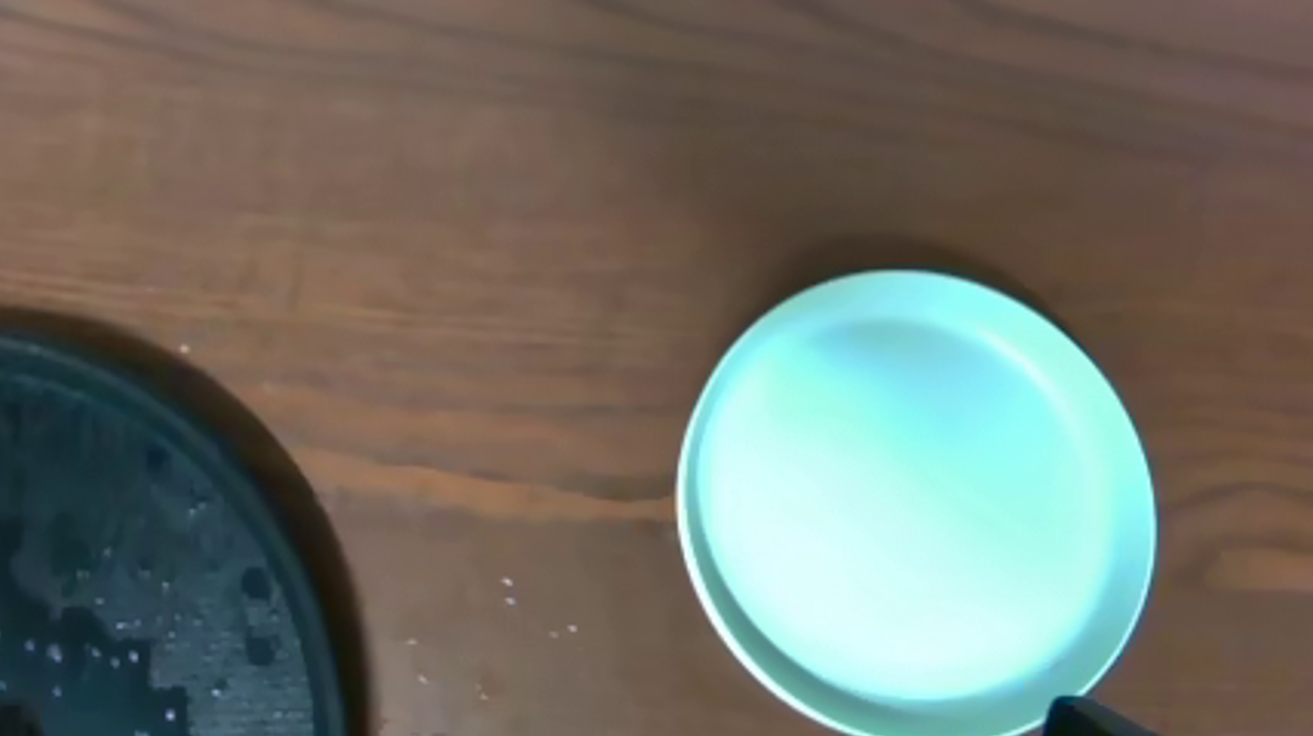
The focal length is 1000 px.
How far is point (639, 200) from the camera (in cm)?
44.7
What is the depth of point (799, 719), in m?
0.398
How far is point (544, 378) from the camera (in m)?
0.429
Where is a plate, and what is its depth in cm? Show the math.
Location: (912, 470)
Endpoints: (742, 337), (1091, 686)
Apparent span = sqrt((1091 - 742)^2 + (686 - 337)^2) = 494 px
Real span: about 19.3 cm
Distance from the camera = focal length * real span / apparent span = 1000 * 19.3 / 494 = 39.1 cm
